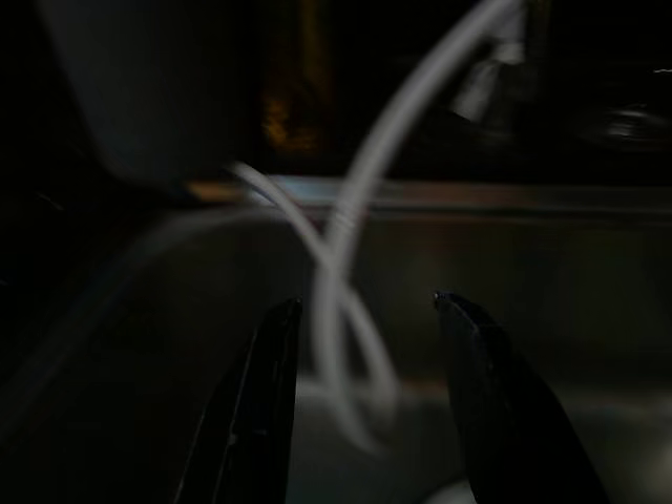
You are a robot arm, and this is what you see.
**Can you tell how far the surface at (137, 91) is from the camera in cm? Digits only.**
26.3

**which one closer to camera, the surface at (443, 180) or the white hose at (351, 240)?**
white hose at (351, 240)

**Estimate the distance between the camera and the surface at (399, 231). (in cm) Digits only.**
31.6

**How far does the camera sit from the surface at (523, 47) in cm? Digits only.**
27.8

**Quick one: depth of the surface at (166, 132) in cm? Digits only.**
27.8

**Depth estimate for the surface at (479, 213), please. (in cm) Digits only.**
31.3

